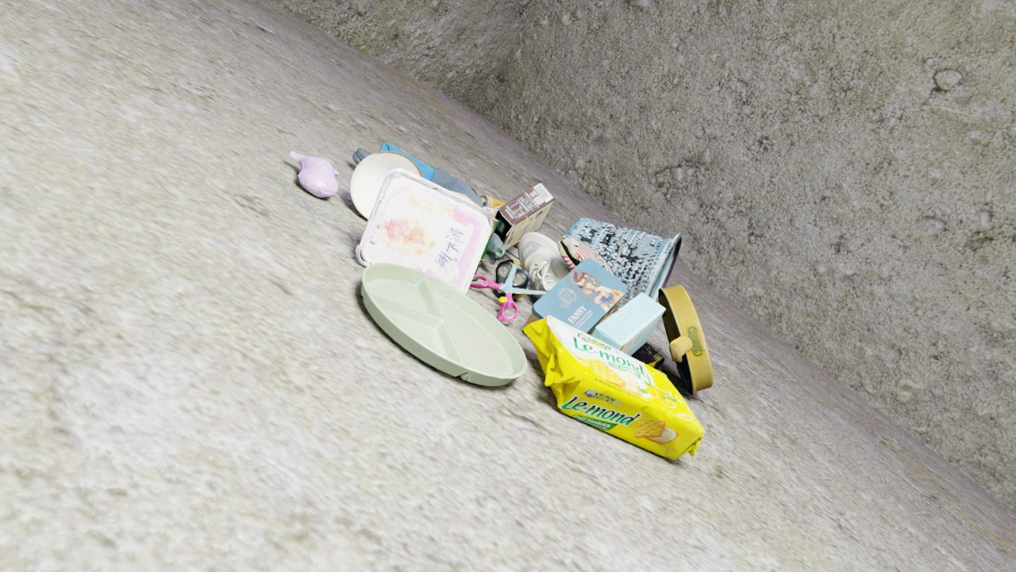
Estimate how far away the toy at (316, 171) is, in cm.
110.0
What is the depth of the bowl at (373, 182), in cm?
113.7
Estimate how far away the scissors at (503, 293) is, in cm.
110.4
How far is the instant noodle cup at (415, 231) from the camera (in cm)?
99.6
